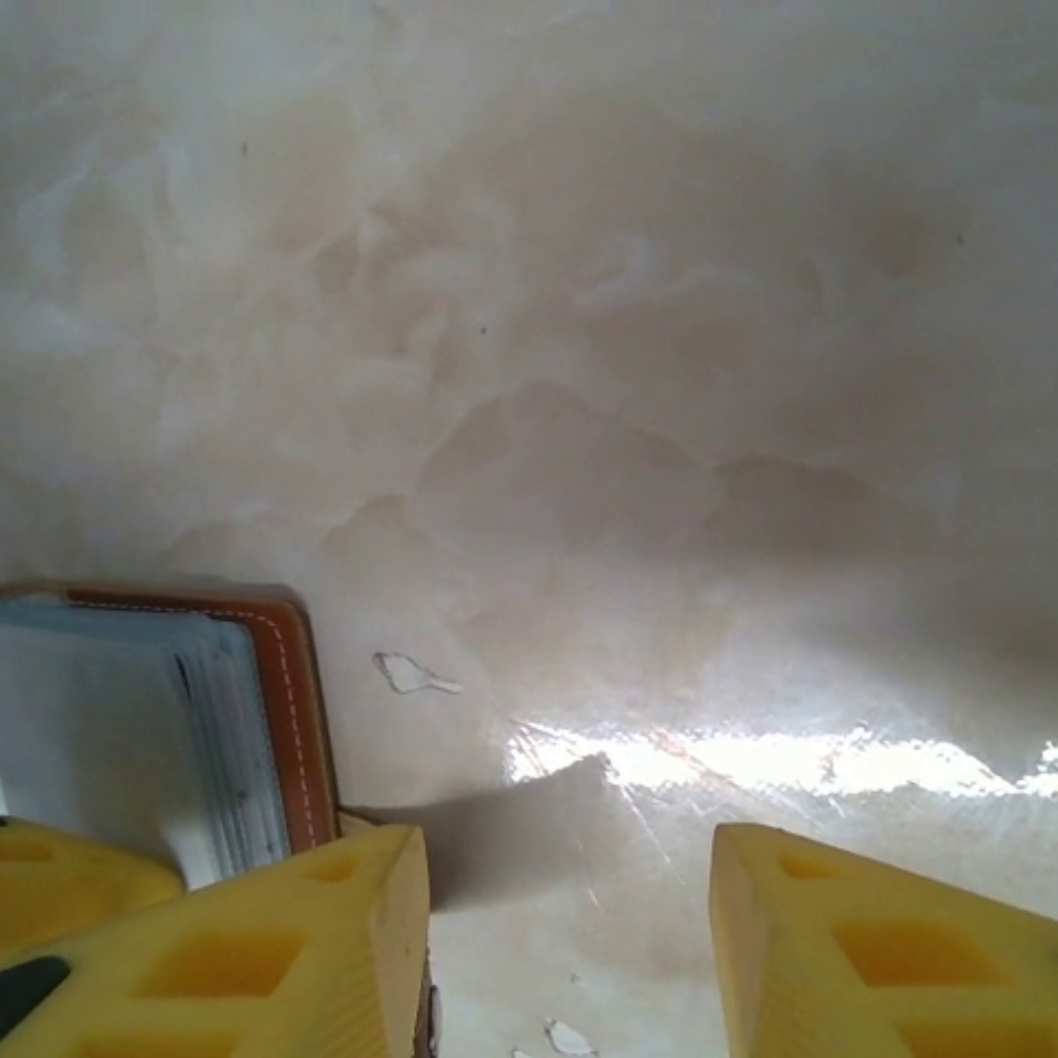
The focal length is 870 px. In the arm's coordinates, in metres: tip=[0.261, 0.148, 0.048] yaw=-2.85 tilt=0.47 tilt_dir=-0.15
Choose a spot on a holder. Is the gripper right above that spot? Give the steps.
Holder: at (102, 717)
Going straight down, the gripper lands at: (681, 713)
Error right in the picture ≈ -0.107 m
Error up in the picture ≈ -0.016 m
Picture right, in the arm's axes = (cos(yaw), sin(yaw)) = (cos(-2.85), sin(-2.85)) = (-0.958, -0.287)
Picture up, in the arm's axes = (-sin(yaw), cos(yaw)) = (0.287, -0.958)
Move = error right × picture right + error up × picture up = -0.107 × (-0.958, -0.287) + (-0.016) × (0.287, -0.958) = (0.098, 0.046) m
New position = tip + move = (0.261, 0.148) + (0.098, 0.046) = (0.359, 0.194) m
Length of the move = √(0.098² + 0.046²) = 0.108 m
Lined up (within 0.02 m)? 0.108 ≥ 0.02, so no
